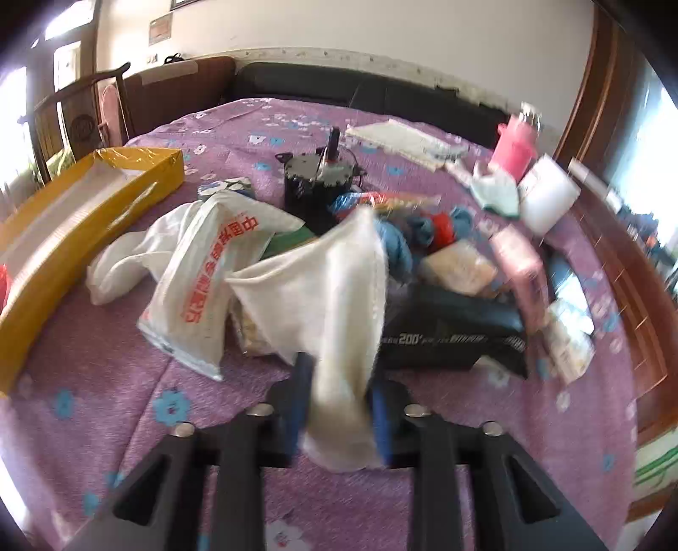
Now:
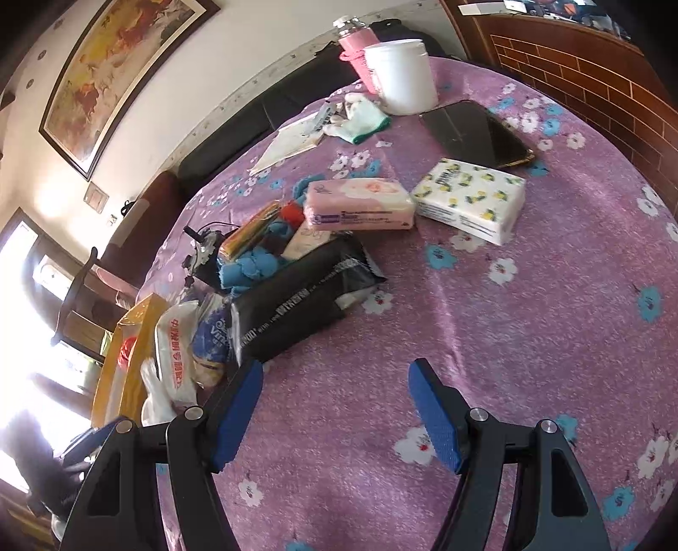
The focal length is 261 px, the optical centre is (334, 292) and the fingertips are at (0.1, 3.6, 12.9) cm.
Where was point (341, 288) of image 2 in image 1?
[490, 350]
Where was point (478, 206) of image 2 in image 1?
[577, 354]
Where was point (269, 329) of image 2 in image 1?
[428, 345]
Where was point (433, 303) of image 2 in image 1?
[531, 401]
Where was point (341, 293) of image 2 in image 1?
[487, 353]
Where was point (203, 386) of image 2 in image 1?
[241, 346]
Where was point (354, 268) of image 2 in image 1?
[521, 351]
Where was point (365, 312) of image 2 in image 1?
[487, 379]
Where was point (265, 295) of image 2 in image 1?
[454, 313]
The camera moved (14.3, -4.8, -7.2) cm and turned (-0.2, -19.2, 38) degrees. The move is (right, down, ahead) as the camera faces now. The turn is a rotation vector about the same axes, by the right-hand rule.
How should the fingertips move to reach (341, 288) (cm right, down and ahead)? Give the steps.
In image 1: (490, 350)
Lens distortion: too large to triangulate
Depth by eye ≈ 17.2 cm
Right of the camera = (x - centre x) × depth / focal length = (341 - 334) × 17.2 / 261 = 0.5 cm
Down from the camera = (y - centre y) × depth / focal length = (288 - 292) × 17.2 / 261 = -0.3 cm
From the fingertips = (right, down, depth) - fingertips = (0.5, -0.3, 17.2) - (0.1, 3.6, 12.9) = (0.4, -3.9, 4.3) cm
Is that point where the fingertips would close? no
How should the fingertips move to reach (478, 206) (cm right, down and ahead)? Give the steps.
In image 1: (577, 354)
Lens distortion: too large to triangulate
Depth by eye ≈ 14.1 cm
Right of the camera ≈ 9.1 cm
Down from the camera ≈ -5.5 cm
From the fingertips = (right, down, depth) - fingertips = (9.1, -5.5, 14.1) - (0.1, 3.6, 12.9) = (9.0, -9.1, 1.2) cm
Is that point where the fingertips would close? no
